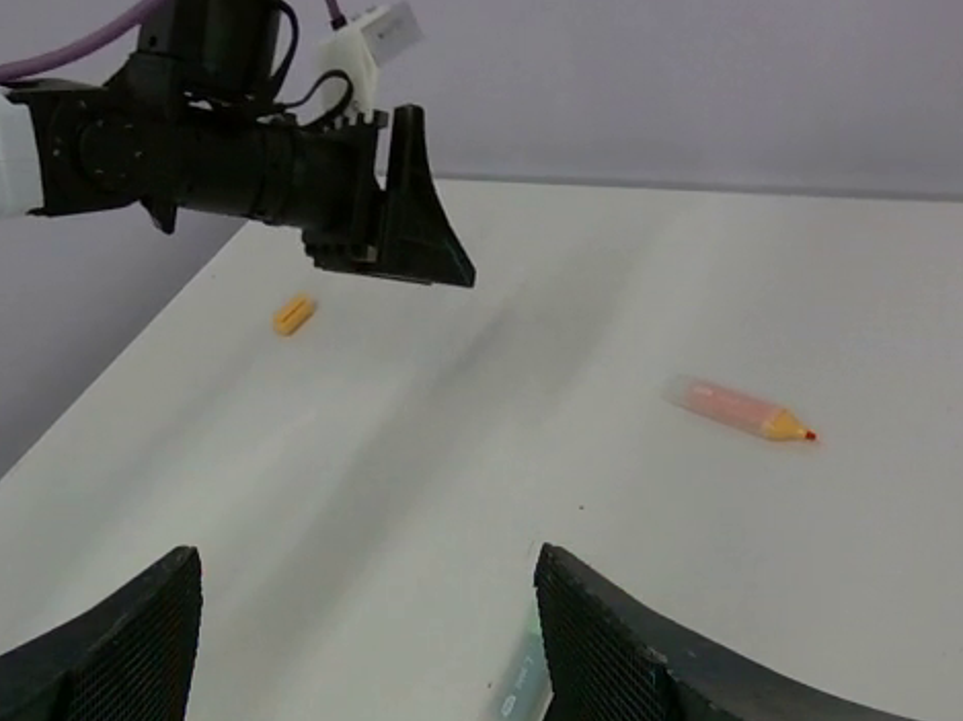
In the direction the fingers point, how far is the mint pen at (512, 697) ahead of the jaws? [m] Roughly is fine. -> 0.12
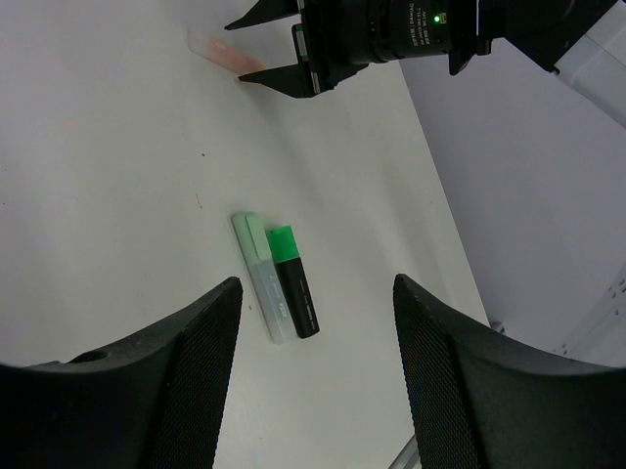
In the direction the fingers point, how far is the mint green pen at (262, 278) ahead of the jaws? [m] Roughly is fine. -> 0.10
